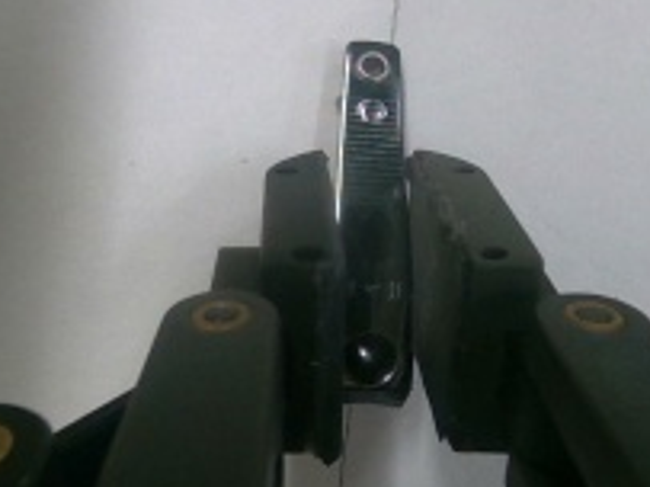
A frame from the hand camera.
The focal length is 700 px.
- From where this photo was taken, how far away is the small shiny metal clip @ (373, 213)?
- Roughly 3.9 inches.
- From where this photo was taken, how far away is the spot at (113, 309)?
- Roughly 4.2 inches.
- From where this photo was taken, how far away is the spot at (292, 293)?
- Roughly 3.3 inches.
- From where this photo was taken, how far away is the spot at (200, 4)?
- Roughly 4.7 inches.
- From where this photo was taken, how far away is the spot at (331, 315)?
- Roughly 3.3 inches.
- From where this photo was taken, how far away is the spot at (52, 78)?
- Roughly 4.5 inches.
